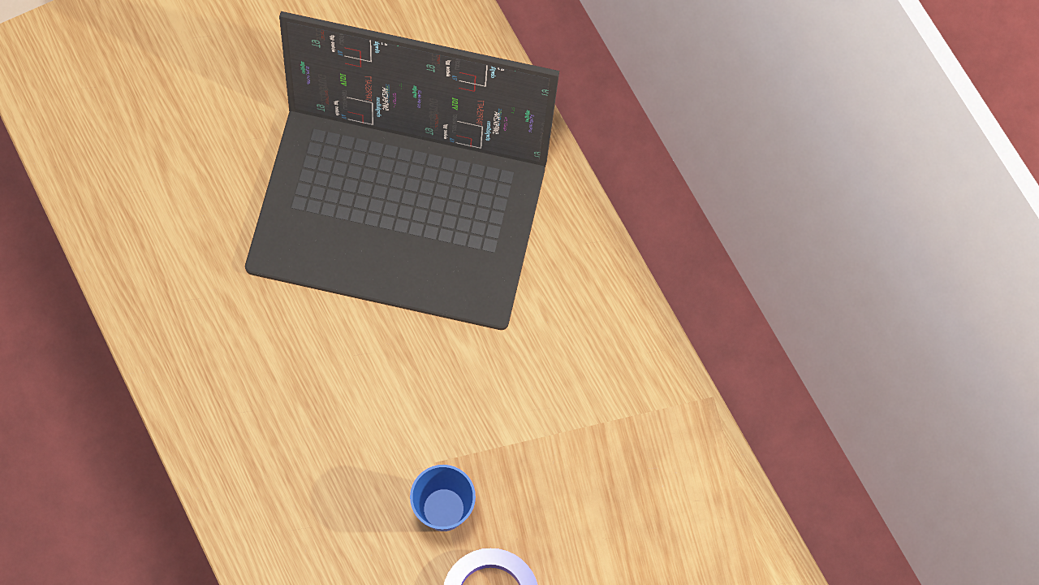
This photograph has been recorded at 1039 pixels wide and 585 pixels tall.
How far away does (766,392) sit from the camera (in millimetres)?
2916

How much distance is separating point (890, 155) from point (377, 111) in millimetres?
639

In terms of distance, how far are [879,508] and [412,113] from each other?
1.114m

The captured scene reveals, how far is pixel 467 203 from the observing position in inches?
88.04

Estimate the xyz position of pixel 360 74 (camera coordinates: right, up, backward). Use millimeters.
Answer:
(-194, 266, -2158)

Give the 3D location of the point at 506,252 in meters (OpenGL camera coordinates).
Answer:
(-0.016, 0.050, -2.217)

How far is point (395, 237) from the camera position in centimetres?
222.0

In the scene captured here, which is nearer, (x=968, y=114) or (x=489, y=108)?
(x=968, y=114)

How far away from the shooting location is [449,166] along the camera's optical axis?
2250mm

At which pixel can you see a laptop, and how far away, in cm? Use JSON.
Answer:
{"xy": [404, 171], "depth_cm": 224.6}

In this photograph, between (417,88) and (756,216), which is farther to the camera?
(756,216)

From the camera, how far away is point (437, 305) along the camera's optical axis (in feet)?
7.195

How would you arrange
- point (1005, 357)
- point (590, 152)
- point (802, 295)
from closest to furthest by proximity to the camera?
point (1005, 357)
point (802, 295)
point (590, 152)

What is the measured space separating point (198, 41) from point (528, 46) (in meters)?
0.909

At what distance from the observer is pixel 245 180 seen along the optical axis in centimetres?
225.1

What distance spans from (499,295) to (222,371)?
1.161ft

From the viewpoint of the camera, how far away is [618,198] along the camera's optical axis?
3.016m

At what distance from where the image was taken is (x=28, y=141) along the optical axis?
226.0 centimetres
